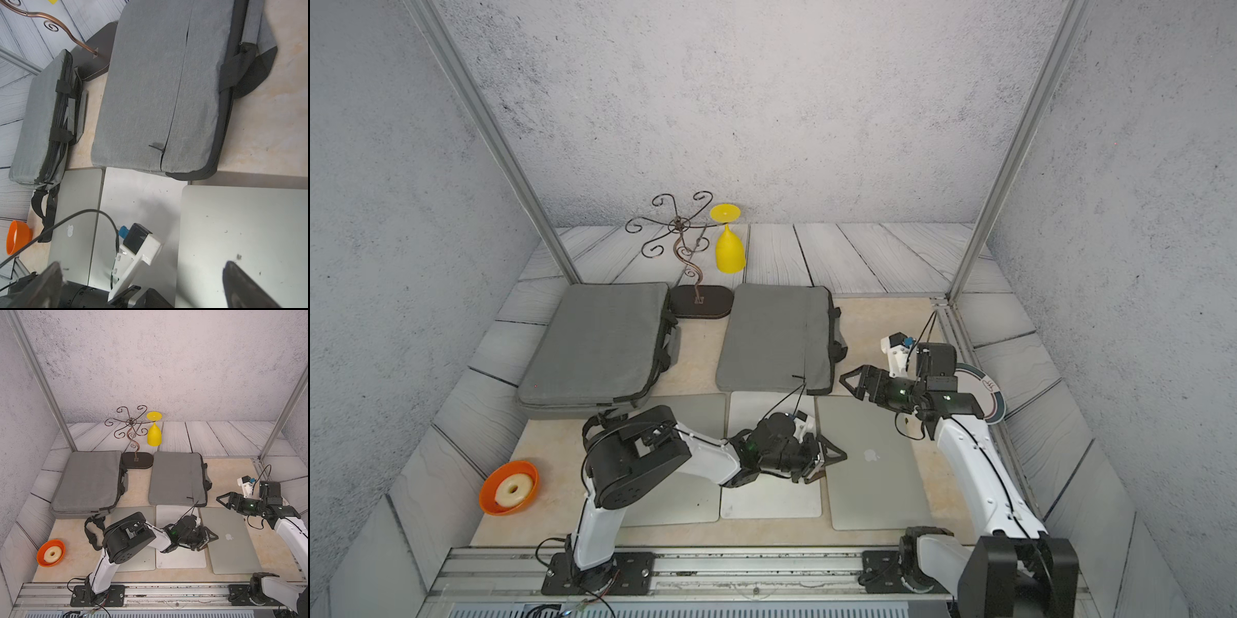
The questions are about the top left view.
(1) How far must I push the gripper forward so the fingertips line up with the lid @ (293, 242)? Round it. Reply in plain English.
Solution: The gripper's remaining advance to be level with the lid @ (293, 242) is 7cm.
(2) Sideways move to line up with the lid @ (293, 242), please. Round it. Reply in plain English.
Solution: With respect to the gripper tips, the lateral displacement of the lid @ (293, 242) is 16cm to the right.
